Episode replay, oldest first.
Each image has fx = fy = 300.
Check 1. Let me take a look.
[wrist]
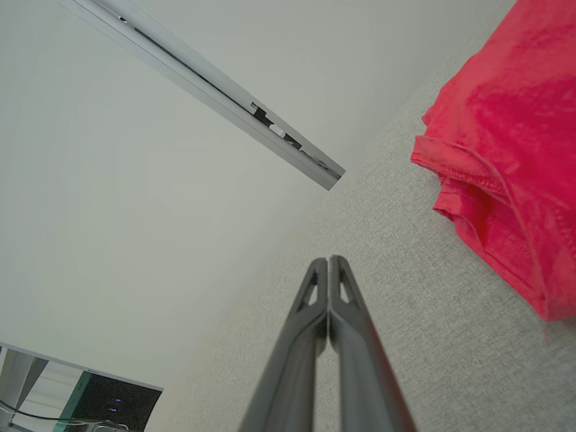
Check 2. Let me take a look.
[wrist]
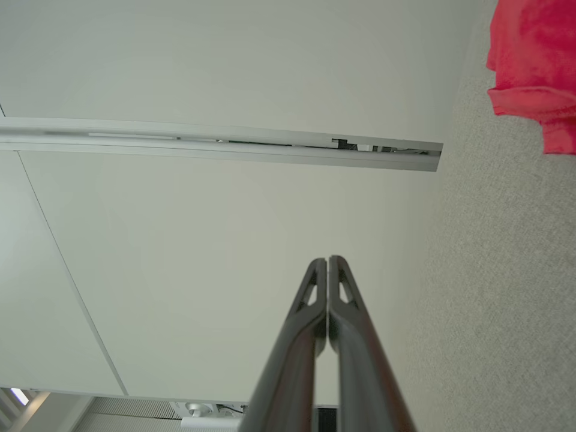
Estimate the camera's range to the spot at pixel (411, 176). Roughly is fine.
673 mm
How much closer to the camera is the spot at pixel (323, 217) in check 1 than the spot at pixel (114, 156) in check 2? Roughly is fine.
382 mm
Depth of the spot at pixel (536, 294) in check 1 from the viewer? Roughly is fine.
122 mm
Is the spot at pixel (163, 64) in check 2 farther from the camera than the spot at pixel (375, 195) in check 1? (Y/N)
Y
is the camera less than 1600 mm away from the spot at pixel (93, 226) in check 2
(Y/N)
Y
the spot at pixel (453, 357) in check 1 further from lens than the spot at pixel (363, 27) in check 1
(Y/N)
N
